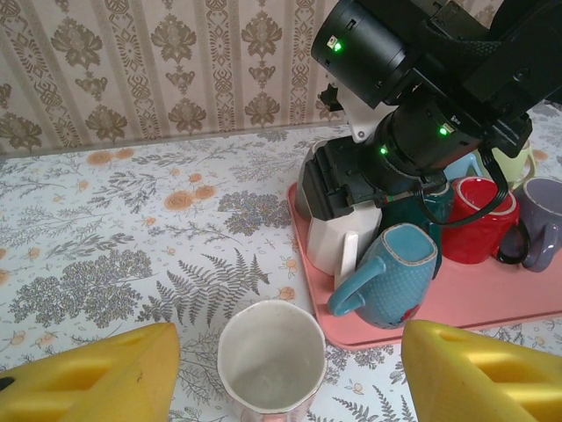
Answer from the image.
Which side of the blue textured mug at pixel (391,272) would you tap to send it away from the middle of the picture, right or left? left
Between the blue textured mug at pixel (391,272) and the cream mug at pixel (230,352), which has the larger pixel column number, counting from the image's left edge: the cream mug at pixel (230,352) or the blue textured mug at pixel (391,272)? the blue textured mug
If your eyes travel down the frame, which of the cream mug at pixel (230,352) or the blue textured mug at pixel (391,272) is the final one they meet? the cream mug
